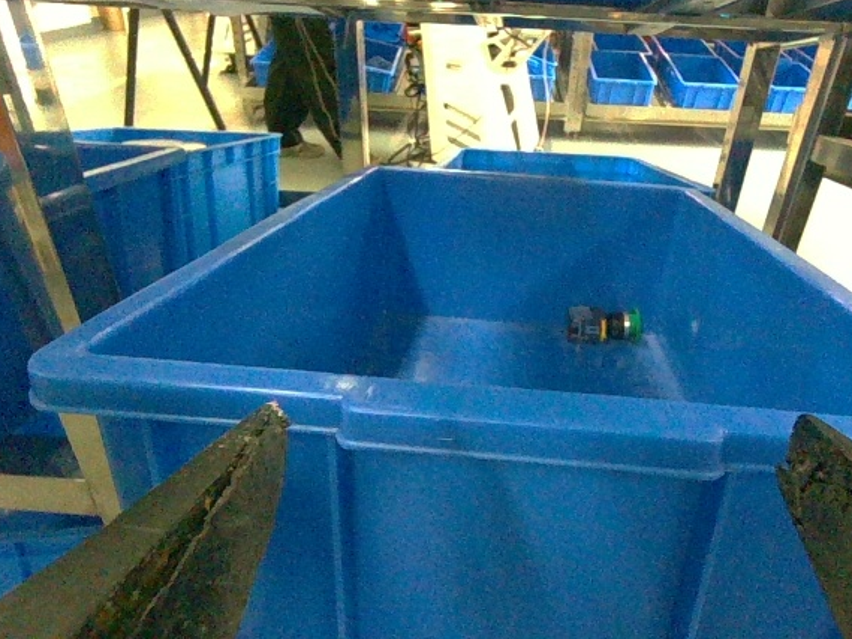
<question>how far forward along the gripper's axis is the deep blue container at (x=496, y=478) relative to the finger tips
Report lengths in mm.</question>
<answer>72 mm ahead.</answer>
